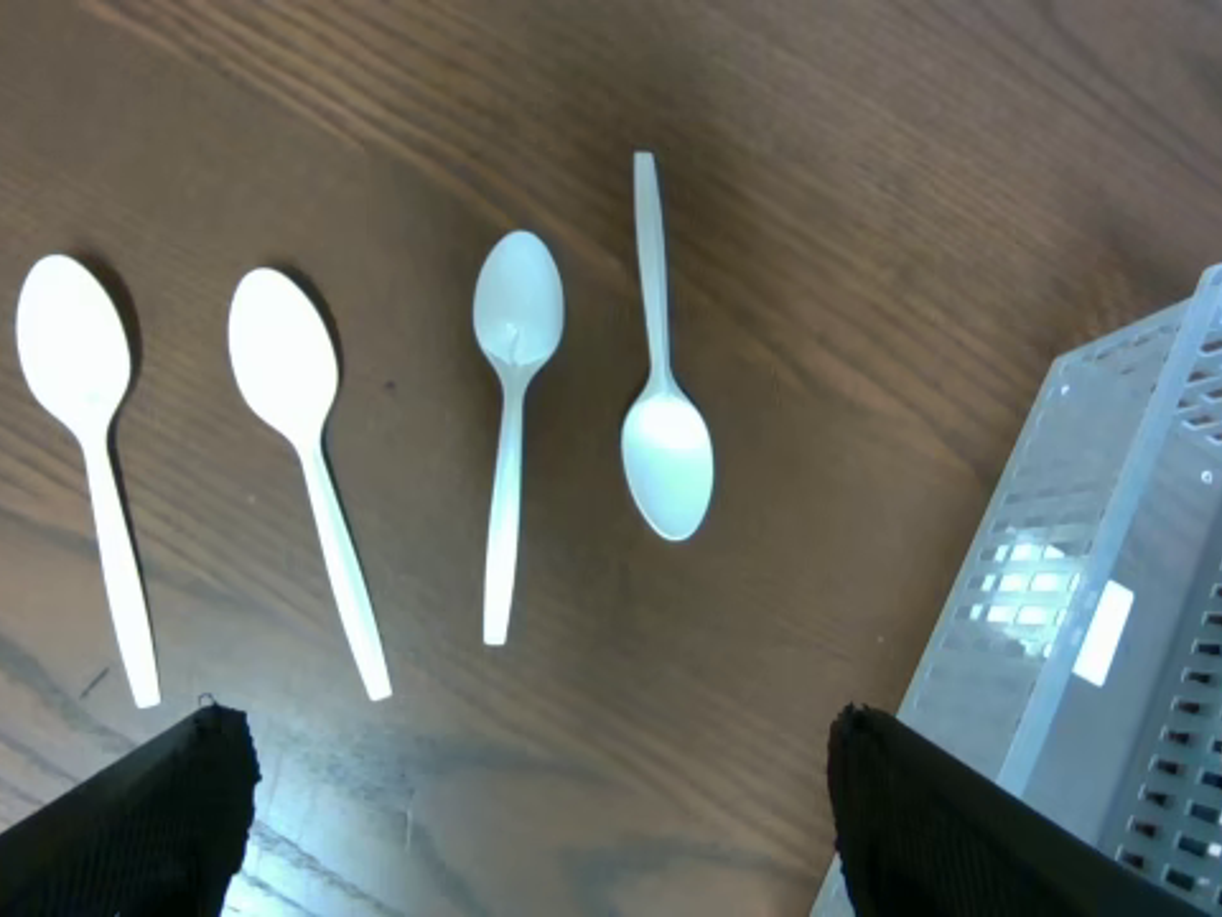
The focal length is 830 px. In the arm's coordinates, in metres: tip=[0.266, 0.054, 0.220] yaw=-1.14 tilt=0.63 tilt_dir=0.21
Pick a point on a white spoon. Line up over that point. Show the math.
White spoon: at (518, 284)
Going straight down, the gripper lands at: (435, 635)
Gap right in the picture ≈ 0.030 m
Gap up in the picture ≈ 0.141 m
Picture right, in the arm's axes = (cos(yaw), sin(yaw)) = (cos(-1.14), sin(-1.14)) = (0.418, -0.909)
Picture up, in the arm's axes = (-sin(yaw), cos(yaw)) = (0.909, 0.418)
Move = gap right × picture right + gap up × picture up = 0.030 × (0.418, -0.909) + 0.141 × (0.909, 0.418) = (0.141, 0.032) m
Goal = tip + move = (0.266, 0.054) + (0.141, 0.032) = (0.407, 0.086) m
Length of the move = √(0.141² + 0.032²) = 0.145 m
Already lined up (within 0.02 m)? 0.145 ≥ 0.02, so no
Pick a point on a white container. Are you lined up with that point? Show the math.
White container: at (1129, 676)
Going straight down, the gripper lands at: (435, 635)
Gap right in the picture ≈ 0.301 m
Gap up in the picture ≈ -0.020 m
Picture right, in the arm's axes = (cos(yaw), sin(yaw)) = (cos(-1.14), sin(-1.14)) = (0.418, -0.909)
Picture up, in the arm's axes = (-sin(yaw), cos(yaw)) = (0.909, 0.418)
Move = gap right × picture right + gap up × picture up = 0.301 × (0.418, -0.909) + (-0.020) × (0.909, 0.418) = (0.108, -0.282) m
Goal = tip + move = (0.266, 0.054) + (0.108, -0.282) = (0.374, -0.228) m
Length of the move = √(0.108² + (-0.282)²) = 0.302 m
Lined up (within 0.02 m)? 0.302 ≥ 0.02, so no
